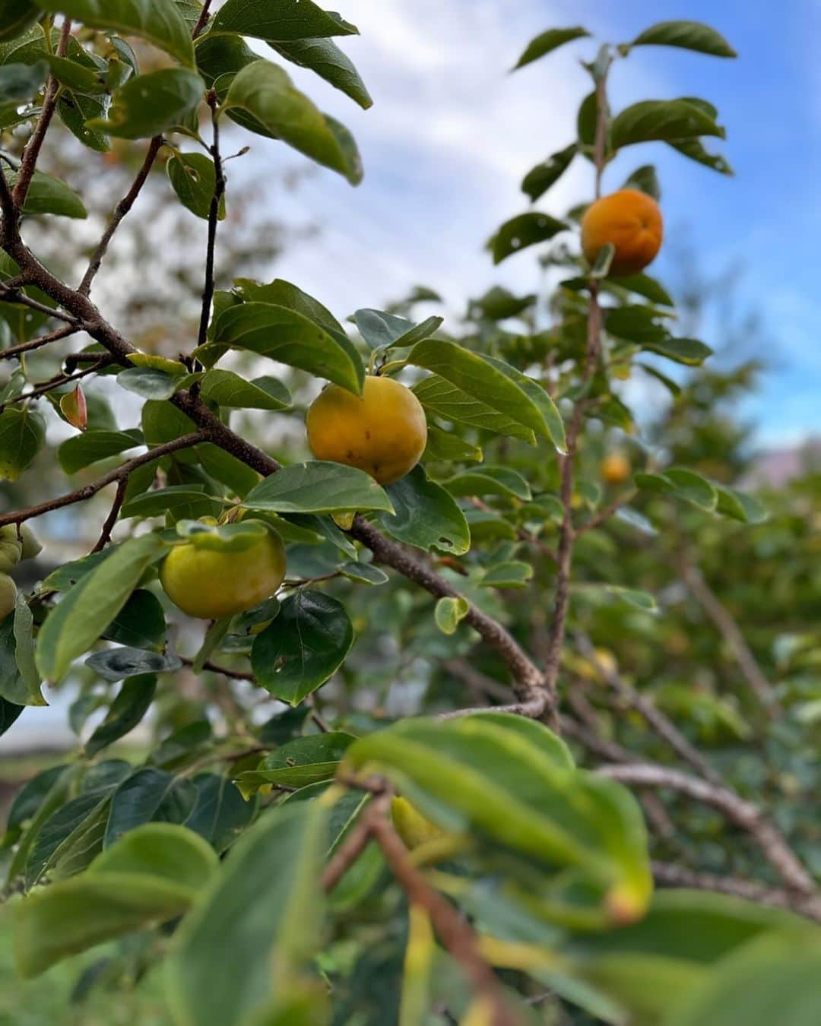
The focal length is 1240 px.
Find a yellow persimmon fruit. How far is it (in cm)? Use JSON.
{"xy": [223, 577], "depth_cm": 65.7}
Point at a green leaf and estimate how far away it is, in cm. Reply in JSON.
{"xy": [518, 800], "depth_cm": 43.1}
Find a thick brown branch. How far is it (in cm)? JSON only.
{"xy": [475, 617], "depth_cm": 85.7}
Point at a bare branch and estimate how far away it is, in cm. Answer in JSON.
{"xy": [211, 223], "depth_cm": 67.0}
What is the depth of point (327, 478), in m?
0.657
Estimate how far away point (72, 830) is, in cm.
78.8
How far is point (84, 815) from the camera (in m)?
0.802
